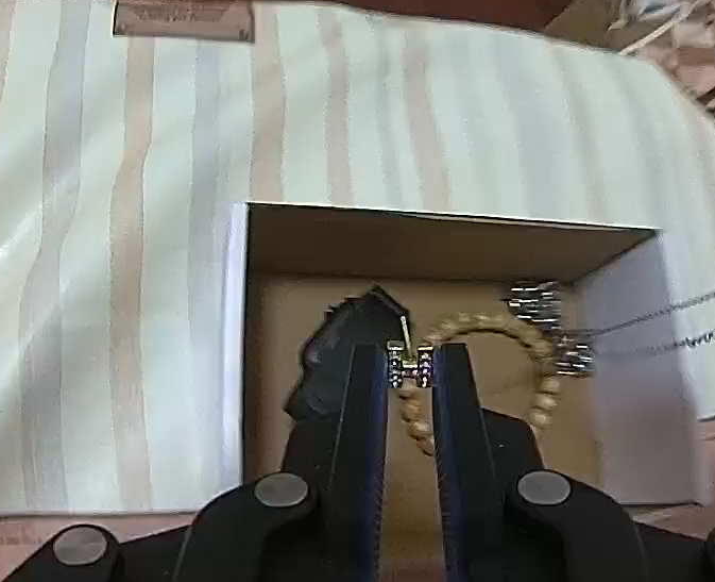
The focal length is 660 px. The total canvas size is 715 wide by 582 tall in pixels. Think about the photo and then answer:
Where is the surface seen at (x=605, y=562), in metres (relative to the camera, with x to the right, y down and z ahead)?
(0.029, 0.034, 0.070)

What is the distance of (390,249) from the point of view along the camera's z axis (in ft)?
0.864

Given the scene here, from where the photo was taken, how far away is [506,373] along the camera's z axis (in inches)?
11.80

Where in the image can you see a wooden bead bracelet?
[535,350]

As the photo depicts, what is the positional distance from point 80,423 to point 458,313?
17.4 centimetres

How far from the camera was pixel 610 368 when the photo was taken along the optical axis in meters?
0.292

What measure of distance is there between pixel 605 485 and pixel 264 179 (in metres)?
0.219

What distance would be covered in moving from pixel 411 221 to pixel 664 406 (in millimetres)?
135

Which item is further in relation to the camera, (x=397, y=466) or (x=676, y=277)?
(x=397, y=466)

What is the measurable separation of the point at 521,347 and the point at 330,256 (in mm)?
104

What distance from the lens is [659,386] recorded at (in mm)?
258

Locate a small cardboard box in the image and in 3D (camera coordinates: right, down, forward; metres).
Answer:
(452,231), at (0.036, -0.023, 0.248)

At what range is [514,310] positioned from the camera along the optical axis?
30.6cm

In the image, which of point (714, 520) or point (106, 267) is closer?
point (106, 267)

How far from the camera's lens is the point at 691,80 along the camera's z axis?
1.995 ft

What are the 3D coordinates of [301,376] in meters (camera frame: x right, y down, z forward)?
(-0.023, 0.035, 0.267)

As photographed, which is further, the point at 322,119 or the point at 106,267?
the point at 322,119

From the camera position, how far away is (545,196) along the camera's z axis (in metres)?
0.333

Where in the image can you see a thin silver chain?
(686, 323)

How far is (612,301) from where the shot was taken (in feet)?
0.958
